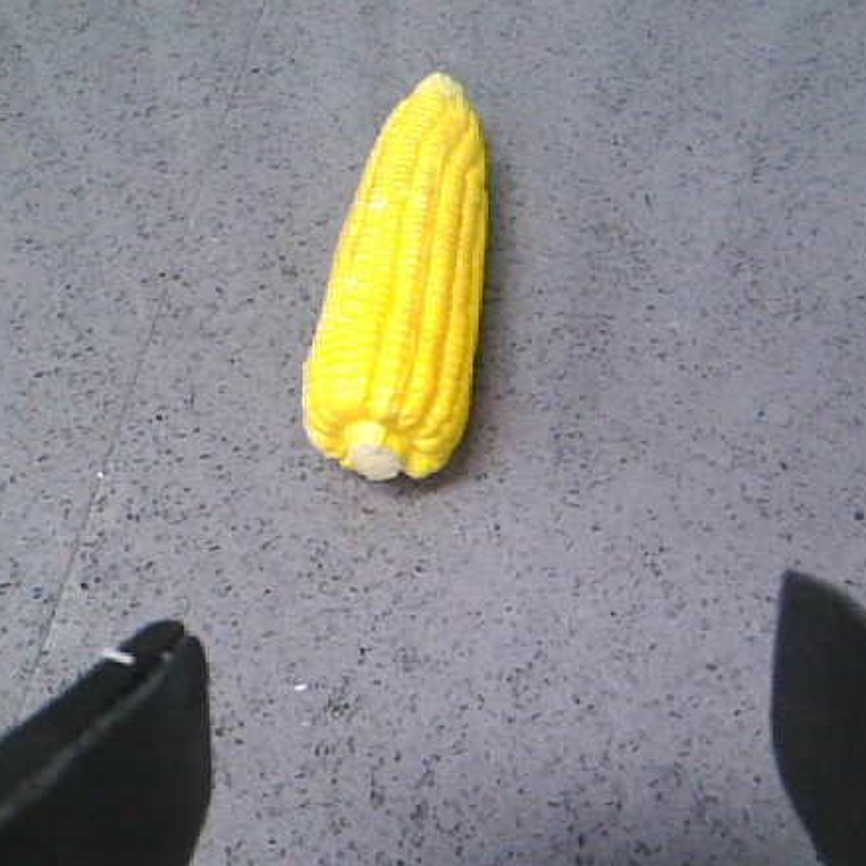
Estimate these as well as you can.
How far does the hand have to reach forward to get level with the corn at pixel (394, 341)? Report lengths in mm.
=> around 174 millimetres
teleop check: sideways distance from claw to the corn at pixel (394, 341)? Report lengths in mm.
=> left: 29 millimetres
